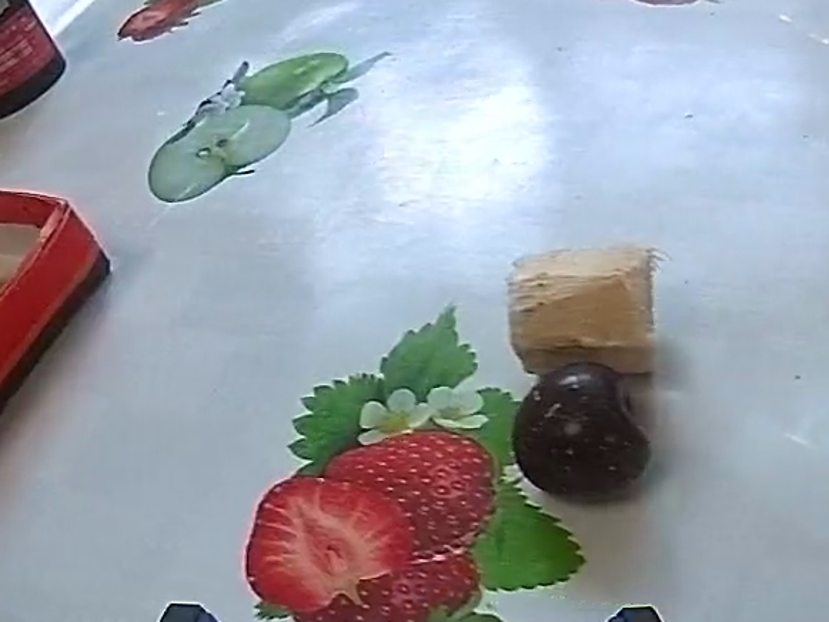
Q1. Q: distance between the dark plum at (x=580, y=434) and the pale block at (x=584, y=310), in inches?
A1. Somewhere around 1.1in.

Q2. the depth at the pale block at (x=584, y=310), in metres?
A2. Depth: 0.178m.

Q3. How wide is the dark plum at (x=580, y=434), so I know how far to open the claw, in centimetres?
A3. The dark plum at (x=580, y=434): about 2.7cm.

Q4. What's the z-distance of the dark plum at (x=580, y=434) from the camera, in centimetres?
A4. I'd estimate 16.6cm.

